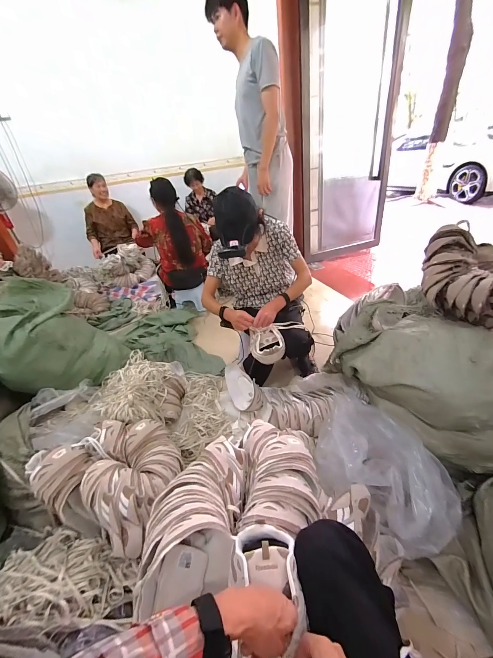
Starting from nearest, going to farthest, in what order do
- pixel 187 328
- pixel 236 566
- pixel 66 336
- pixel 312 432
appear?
pixel 236 566
pixel 312 432
pixel 66 336
pixel 187 328

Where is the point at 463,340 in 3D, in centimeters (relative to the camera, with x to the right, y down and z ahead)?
(61.9, 3.5, 72.8)

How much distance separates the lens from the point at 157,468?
0.854m

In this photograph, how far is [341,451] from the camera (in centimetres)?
73.8

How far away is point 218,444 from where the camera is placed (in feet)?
2.246

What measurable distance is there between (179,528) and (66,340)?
1134 millimetres

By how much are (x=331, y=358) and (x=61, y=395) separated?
47.92 inches

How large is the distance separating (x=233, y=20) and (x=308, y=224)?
4.938 ft

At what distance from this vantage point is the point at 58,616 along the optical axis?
0.614 m

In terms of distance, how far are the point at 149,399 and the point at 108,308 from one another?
1.536m

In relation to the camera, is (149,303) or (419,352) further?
(149,303)

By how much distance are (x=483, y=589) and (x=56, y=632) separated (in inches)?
39.74

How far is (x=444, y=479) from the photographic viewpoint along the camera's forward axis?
28.67 inches

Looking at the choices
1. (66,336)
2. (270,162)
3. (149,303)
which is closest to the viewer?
(66,336)

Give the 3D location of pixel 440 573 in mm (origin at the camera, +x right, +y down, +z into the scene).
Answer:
(506, 637, 643)

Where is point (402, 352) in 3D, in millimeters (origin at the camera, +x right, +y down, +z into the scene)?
(472, 74, 777)

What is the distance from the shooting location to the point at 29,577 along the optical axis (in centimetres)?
67.4

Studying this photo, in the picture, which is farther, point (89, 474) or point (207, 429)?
point (207, 429)

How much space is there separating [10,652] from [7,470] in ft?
1.877

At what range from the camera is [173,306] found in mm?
2341

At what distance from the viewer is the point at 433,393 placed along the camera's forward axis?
0.664 meters

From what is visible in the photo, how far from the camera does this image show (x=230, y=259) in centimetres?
122.9

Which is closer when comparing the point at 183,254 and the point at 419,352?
the point at 419,352
